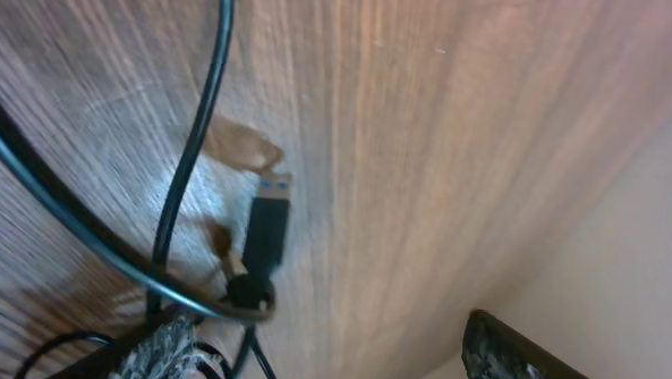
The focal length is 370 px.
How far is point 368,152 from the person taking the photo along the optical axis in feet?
0.56

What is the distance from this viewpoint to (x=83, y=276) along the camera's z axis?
5.30 inches

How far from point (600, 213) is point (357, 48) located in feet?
1.62

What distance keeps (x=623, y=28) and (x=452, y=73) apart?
0.13m

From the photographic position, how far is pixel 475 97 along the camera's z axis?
7.26 inches

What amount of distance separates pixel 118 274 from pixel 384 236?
15.2cm

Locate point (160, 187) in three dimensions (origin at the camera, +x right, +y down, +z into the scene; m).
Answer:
(-0.061, -0.001, 0.126)

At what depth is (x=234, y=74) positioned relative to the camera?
4.39 inches

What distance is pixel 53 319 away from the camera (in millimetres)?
142

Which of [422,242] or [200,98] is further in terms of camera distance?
[422,242]

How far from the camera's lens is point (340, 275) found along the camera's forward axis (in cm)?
24.5

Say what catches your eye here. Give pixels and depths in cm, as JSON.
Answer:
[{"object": "plug", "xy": [266, 228], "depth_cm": 15.9}]

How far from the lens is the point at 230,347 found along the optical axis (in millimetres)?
238

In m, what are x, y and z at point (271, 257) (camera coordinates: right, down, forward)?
(-0.029, 0.030, 0.165)

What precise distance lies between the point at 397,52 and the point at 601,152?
31.3 cm

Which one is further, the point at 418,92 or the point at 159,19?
the point at 418,92

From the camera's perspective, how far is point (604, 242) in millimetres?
488

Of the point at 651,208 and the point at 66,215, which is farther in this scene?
the point at 651,208
